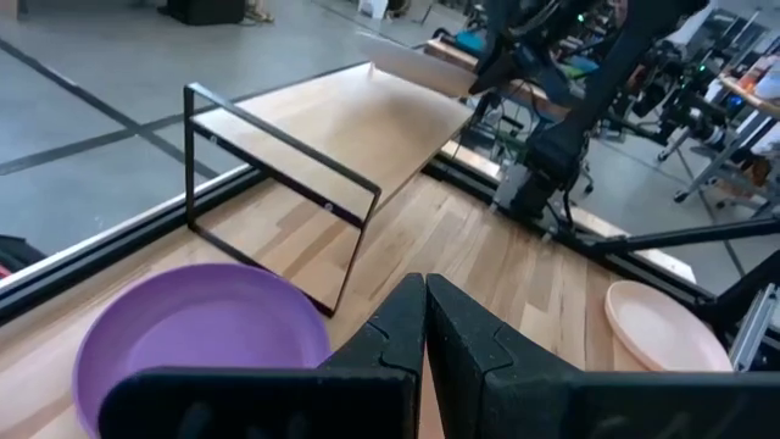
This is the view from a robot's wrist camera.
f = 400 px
Looking at this photo directly, which side of the picture is the purple plate at <194, 342> on, left or right?
left
In a selfie-style mirrored version of this photo, is the purple plate at <194, 342> on the right side?
yes
